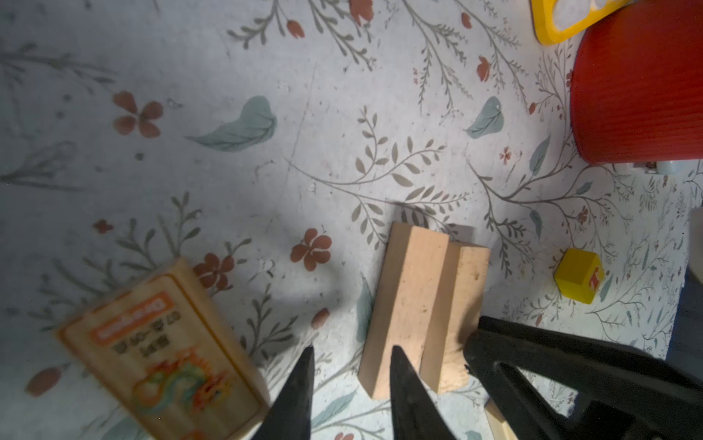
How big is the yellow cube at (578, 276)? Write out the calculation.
Physical span ~ 3.9 cm
Edge pixels: (568, 297), (591, 252)
Apparent span = sqrt((591 - 568)**2 + (297 - 252)**2) = 51 px
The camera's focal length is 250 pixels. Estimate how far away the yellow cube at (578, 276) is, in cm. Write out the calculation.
Depth = focal length * physical span / apparent span = 250 * 3.9 / 51 = 19.1 cm
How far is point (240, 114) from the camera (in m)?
0.085
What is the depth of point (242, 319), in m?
0.093
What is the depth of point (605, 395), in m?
0.093
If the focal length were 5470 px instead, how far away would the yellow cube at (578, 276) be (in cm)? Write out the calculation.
Depth = focal length * physical span / apparent span = 5470 * 3.9 / 51 = 418.3 cm
